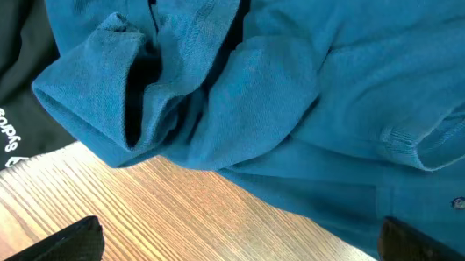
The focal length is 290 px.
If someone said the camera shows the small button near [459, 202] on the gripper's left, would you agree or disagree?
(1) disagree
(2) agree
Answer: (1)
Which way should the camera pan to push the small button near [459, 202] out of the frame as quickly as possible: right or left?
(1) right
(2) left
Answer: (2)
